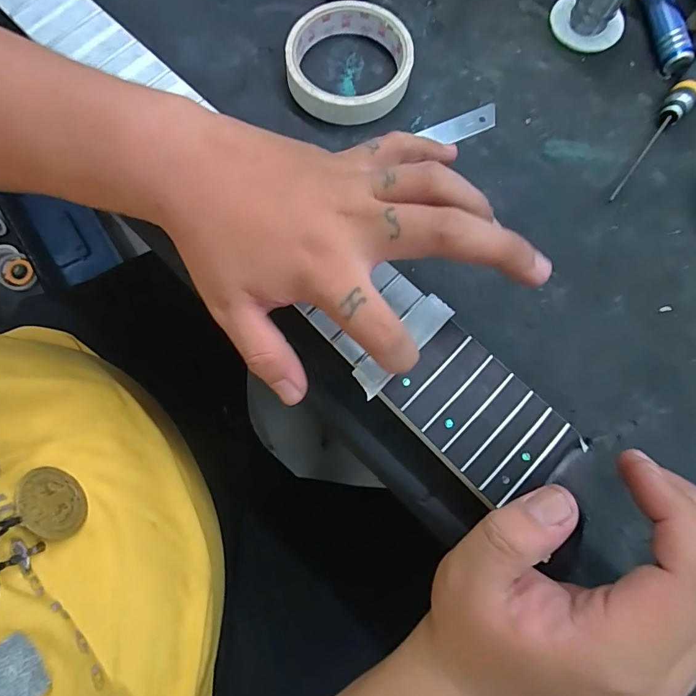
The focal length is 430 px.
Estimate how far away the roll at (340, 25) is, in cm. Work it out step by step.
Edge pixels: (284, 60), (414, 60)
Real span ~ 9.5 cm
Span in pixels = 414 - 284 = 130 px
Depth = focal length * real span / span in pixels = 430 * 9.5 / 130 = 31.4 cm
